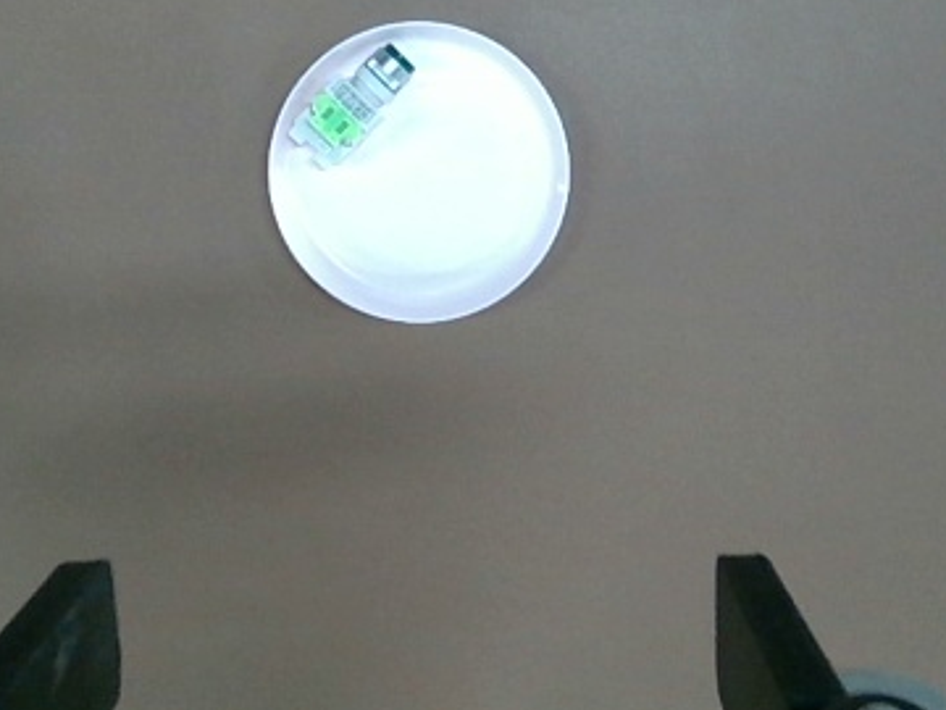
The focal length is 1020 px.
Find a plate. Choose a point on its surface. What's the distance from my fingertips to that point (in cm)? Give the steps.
Where the fingertips would meet: pixel (417, 577), depth: about 16.4 cm
Plate: pixel (434, 222), depth: about 64.1 cm
Forward = object depth - fingertip depth = 64.1 - 16.4 = 47.7 cm
Right of the fingertips: about -2.0 cm
Down from the fingertips: about -5.0 cm
Total distance = sqrt(forward^2 + right^2 + down^2) = sqrt(47.7^2 + (-2.0)^2 + (-5.0)^2) = 48.0 cm
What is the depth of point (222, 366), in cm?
64.5
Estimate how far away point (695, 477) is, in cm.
65.8
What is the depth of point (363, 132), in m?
0.609
